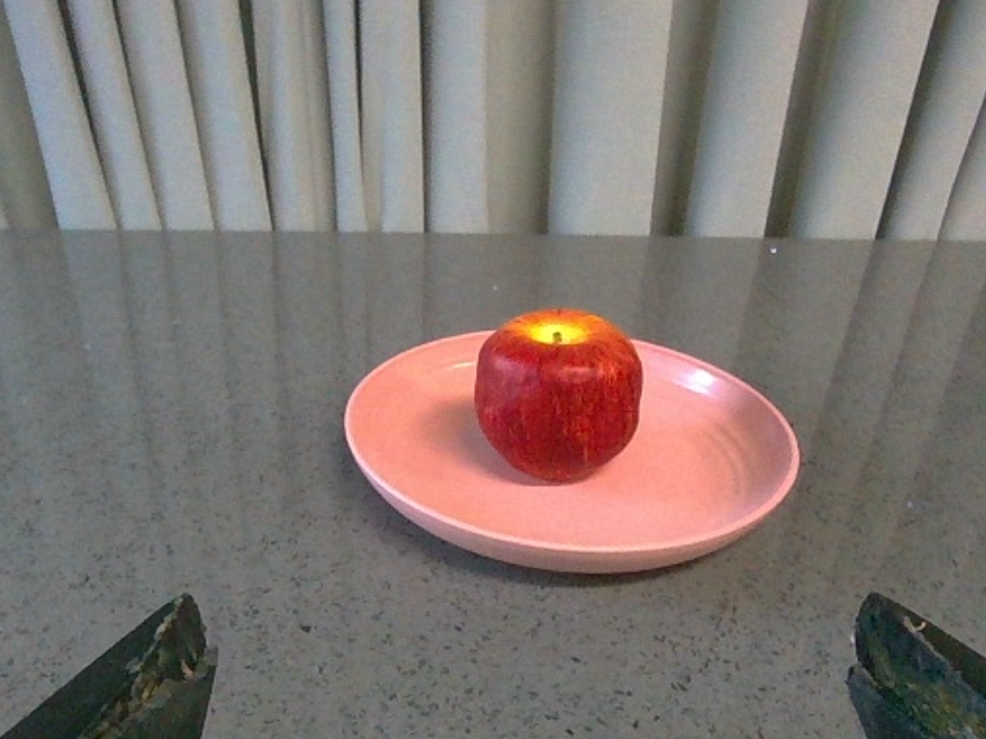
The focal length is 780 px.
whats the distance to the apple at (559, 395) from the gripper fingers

The apple at (559, 395) is 208 millimeters away.

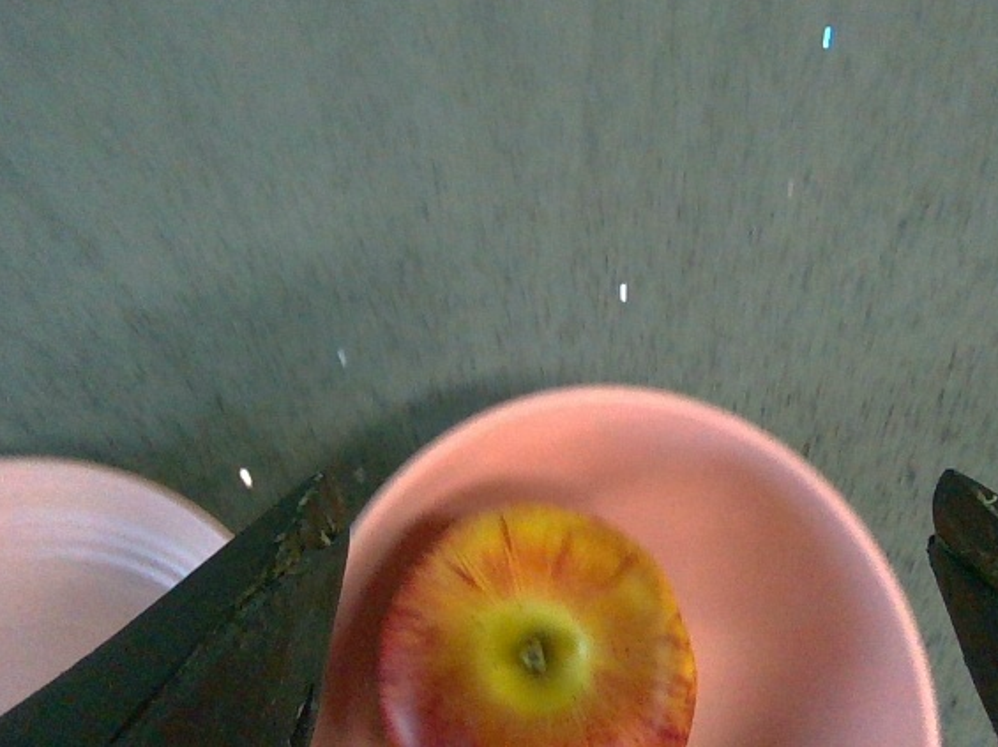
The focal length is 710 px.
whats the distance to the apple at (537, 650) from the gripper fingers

The apple at (537, 650) is 57 millimeters away.

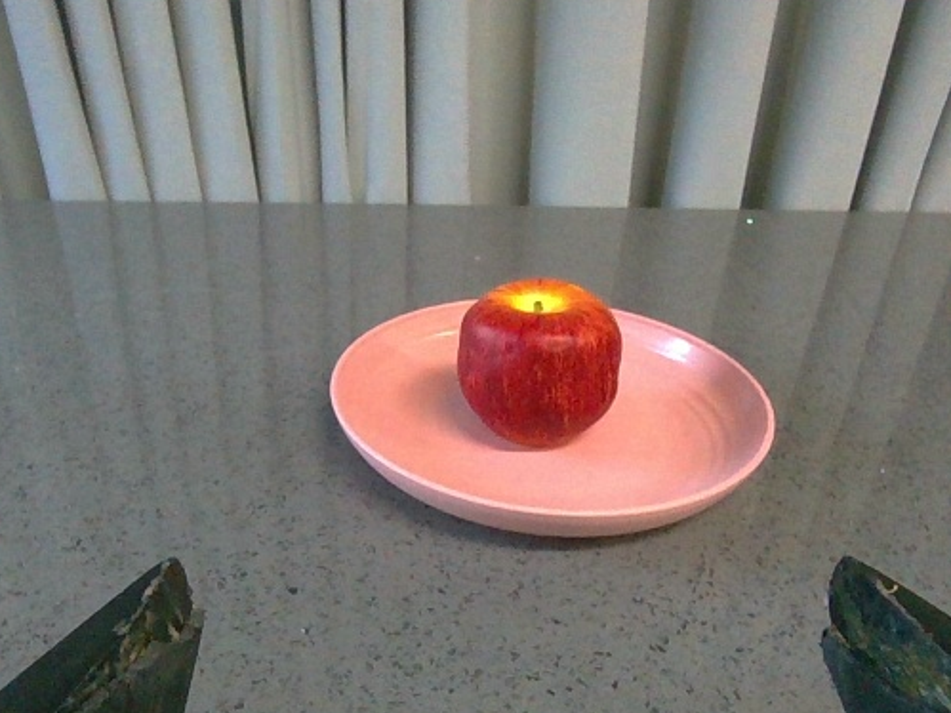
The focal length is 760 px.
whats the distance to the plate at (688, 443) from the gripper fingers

The plate at (688, 443) is 265 millimeters away.

